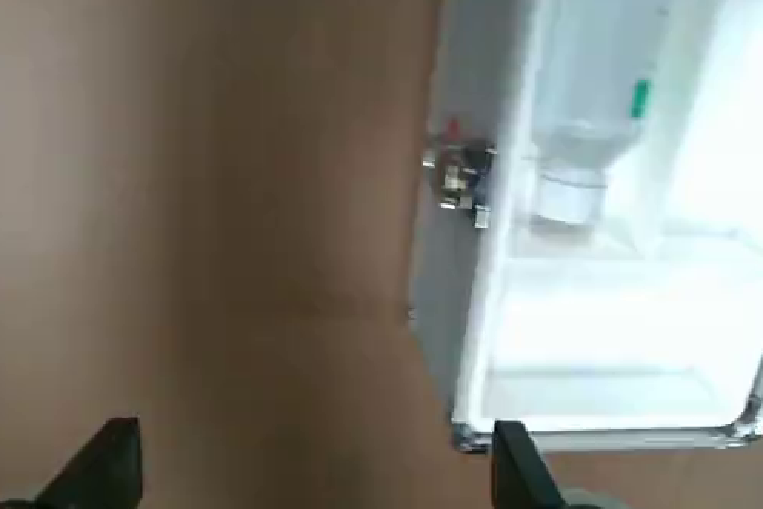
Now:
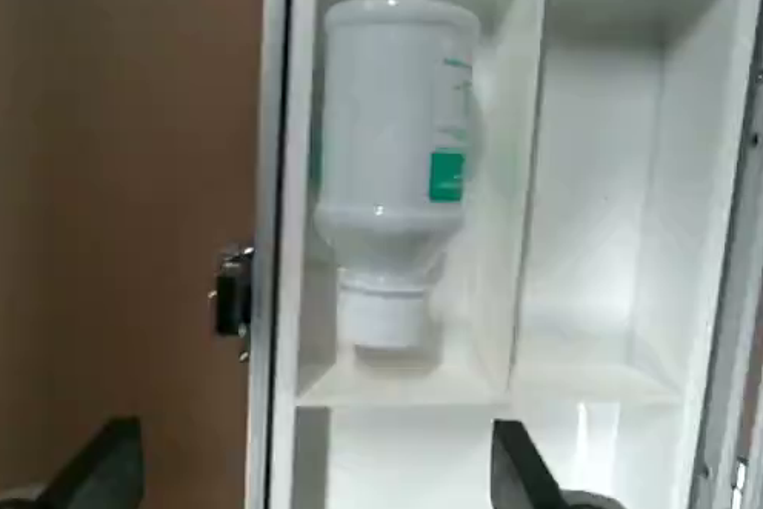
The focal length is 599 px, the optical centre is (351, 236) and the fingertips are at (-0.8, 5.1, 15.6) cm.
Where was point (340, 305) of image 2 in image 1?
[541, 189]
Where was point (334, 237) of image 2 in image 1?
[544, 141]
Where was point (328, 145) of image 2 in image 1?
[550, 71]
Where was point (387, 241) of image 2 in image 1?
[587, 147]
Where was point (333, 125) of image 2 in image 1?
[555, 54]
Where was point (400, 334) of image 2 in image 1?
[585, 215]
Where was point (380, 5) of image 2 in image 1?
out of view
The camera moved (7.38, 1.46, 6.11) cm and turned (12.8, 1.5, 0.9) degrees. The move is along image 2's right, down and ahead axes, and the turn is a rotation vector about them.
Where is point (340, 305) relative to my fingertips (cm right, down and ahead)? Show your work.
Same point in image 1: (541, 189)
Lens distortion: small
Without the rotation = (541, 189) rotated by (-12.8, -1.5, -0.9) degrees = (525, 320)
Shift in x = 525 - 340 = 185 px
Pixels from centre = 525 - 351 = 174 px
Depth = (focal length * move right - pixels from centre * move ahead) / shift = (599 * 7.38 - 174 * 6.11) / 185 = (4420.62 - 1063.14) / 185 = 3357.48 / 185 = 18.1 cm
Right of the camera = (x - centre x) * depth / focal length = (340 - 351) * 18.1 / 599 = -0.3 cm
Down from the camera = (y - centre y) * depth / focal length = (305 - 236) * 18.1 / 599 = 2.1 cm
From the fingertips = (right, down, depth) - fingertips = (-0.3, 2.1, 18.1) - (-0.8, 5.1, 15.6) = (0.5, -3.0, 2.5) cm
Between the fingers? no
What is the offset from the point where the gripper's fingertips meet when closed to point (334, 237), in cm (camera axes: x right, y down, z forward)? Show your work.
Same point in image 1: (544, 141)
Lens distortion: small
Without the rotation = (544, 141) rotated by (-12.8, -1.5, -0.9) degrees = (524, 273)
Shift in x = 524 - 334 = 190 px
Pixels from centre = 524 - 351 = 173 px
Depth = (focal length * move right - pixels from centre * move ahead) / shift = (599 * 7.38 - 173 * 6.11) / 190 = (4420.62 - 1057.03) / 190 = 3363.59 / 190 = 17.7 cm
Right of the camera = (x - centre x) * depth / focal length = (334 - 351) * 17.7 / 599 = -0.5 cm
Down from the camera = (y - centre y) * depth / focal length = (237 - 236) * 17.7 / 599 = 0.0 cm
From the fingertips = (right, down, depth) - fingertips = (-0.5, 0.0, 17.7) - (-0.8, 5.1, 15.6) = (0.3, -5.1, 2.1) cm
Between the fingers? no
